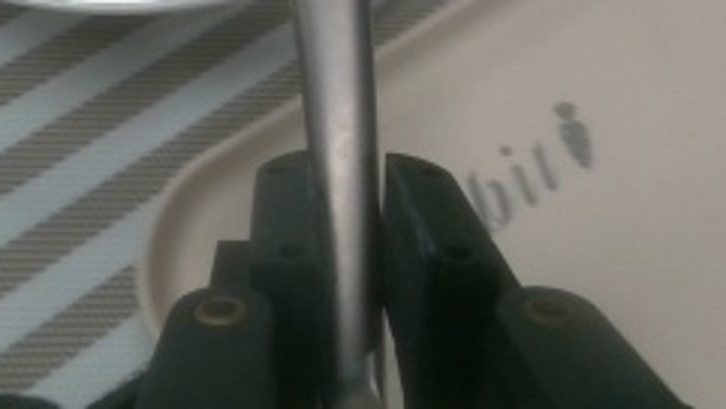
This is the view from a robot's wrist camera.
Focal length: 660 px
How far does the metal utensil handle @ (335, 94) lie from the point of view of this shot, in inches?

Depth: 3.6 inches.

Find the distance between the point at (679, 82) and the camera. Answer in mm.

It's 204 millimeters away.

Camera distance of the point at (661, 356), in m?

I'd estimate 0.179 meters.

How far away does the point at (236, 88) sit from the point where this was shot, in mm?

Somewhere near 180 millimeters.

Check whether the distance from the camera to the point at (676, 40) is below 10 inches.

Yes

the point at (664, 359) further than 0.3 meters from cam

No

